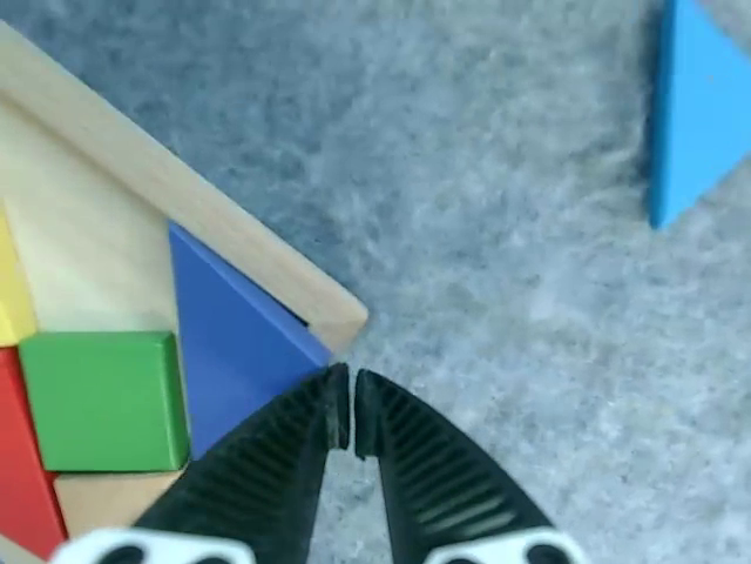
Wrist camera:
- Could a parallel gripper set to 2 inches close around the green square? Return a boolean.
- True
